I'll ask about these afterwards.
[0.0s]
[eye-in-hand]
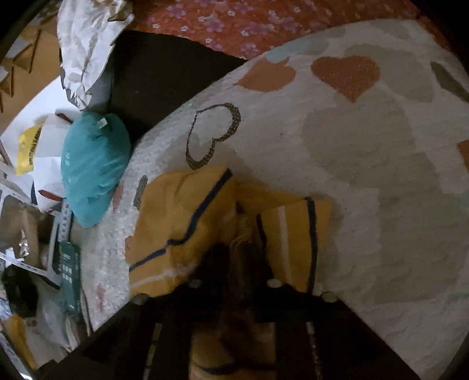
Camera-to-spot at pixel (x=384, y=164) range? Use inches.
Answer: around 4.4 in
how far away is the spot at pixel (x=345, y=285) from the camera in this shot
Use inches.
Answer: around 4.3 in
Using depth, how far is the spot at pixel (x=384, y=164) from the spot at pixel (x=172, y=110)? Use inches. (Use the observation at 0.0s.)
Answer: around 17.5 in
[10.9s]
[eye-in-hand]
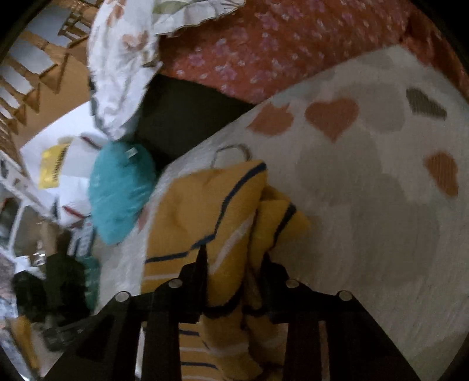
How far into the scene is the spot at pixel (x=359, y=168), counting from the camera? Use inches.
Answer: around 7.0 in
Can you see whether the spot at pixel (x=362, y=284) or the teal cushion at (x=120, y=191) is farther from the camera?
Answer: the teal cushion at (x=120, y=191)
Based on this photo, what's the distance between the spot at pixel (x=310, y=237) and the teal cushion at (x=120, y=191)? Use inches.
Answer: around 20.8 in
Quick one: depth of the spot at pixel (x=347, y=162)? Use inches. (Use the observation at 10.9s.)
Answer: around 7.5 in
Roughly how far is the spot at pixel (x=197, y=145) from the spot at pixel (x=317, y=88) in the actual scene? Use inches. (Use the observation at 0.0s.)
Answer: around 7.4 in
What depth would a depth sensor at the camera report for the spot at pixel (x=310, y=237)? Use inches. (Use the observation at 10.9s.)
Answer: around 7.7 in
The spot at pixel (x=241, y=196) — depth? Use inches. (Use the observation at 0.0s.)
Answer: around 6.5 in
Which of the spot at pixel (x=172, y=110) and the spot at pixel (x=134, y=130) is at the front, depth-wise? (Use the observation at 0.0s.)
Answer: the spot at pixel (x=172, y=110)
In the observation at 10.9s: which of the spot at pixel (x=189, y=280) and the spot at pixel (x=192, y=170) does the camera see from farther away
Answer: the spot at pixel (x=192, y=170)
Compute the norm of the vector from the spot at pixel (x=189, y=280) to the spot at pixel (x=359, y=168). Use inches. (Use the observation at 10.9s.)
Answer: around 8.5 in
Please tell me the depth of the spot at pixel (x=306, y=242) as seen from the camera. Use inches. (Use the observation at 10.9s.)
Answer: around 7.7 in
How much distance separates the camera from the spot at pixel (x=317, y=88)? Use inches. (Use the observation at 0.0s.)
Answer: around 6.5 in
